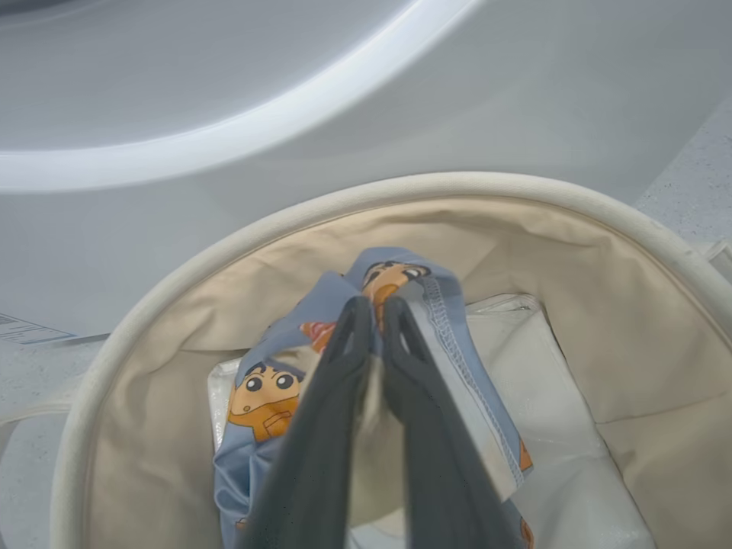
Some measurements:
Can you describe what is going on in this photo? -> A dark two-fingered gripper is reaching into a round, cream fabric-lined basket and is at a blue cloth item printed with cartoon faces. A white, shiny package or plastic-looking item lies under the cloth. Behind the basket is a pale grey-white surface with a large curved rim, which looks like the front of a washing machine or dryer.
How far is the clothes seen at column 262, row 396 from where the picture was taken? -> 20.2 centimetres
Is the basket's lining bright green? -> No, it's cream or beige.
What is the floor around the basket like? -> It is a pale, light grey floor with fine speckles.
How far is it from the clothes seen at column 262, row 396 over to the spot at column 281, row 46? -> 16.9 centimetres
checking depth order, the spot at column 122, row 402 or the spot at column 685, row 457 nearer the camera? -> The spot at column 685, row 457
Estimate how far the basket seen at column 589, row 213 lies from the spot at column 59, row 136 in the physical scene. -> 26.0 centimetres
